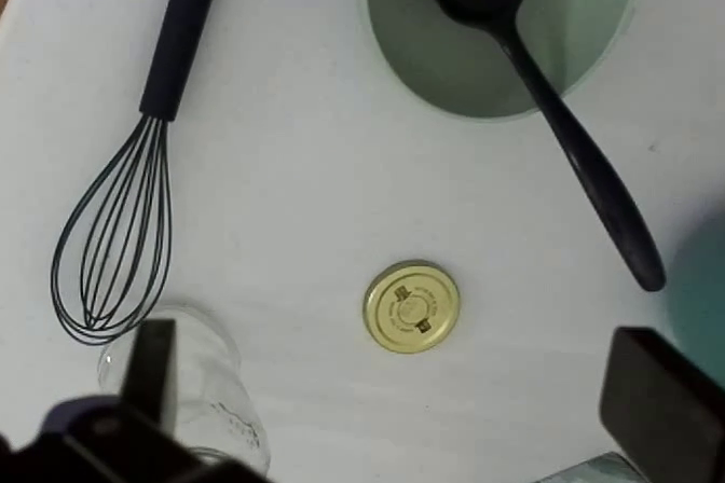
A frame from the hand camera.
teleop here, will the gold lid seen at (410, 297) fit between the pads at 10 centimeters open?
Yes.

